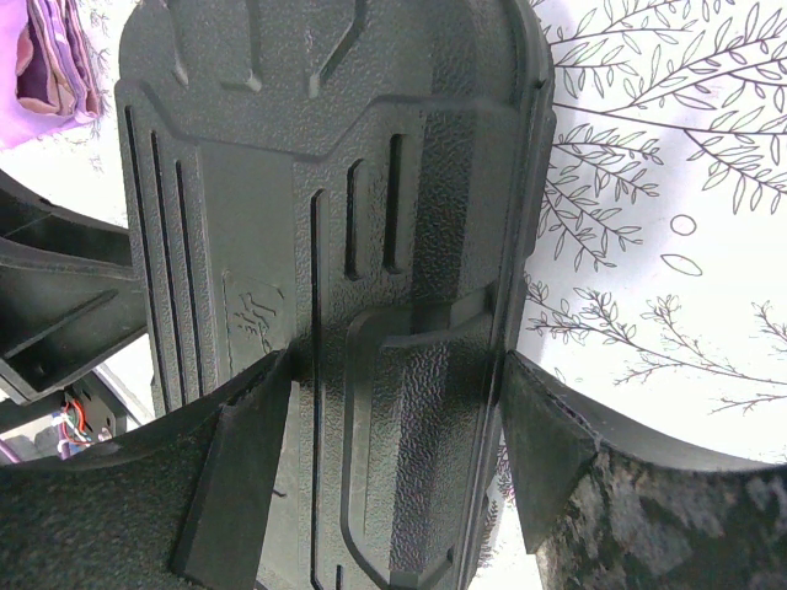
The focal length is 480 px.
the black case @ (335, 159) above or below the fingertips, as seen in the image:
above
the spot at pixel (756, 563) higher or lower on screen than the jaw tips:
lower
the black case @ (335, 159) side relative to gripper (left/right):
left
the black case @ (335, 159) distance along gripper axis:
1.5 centimeters
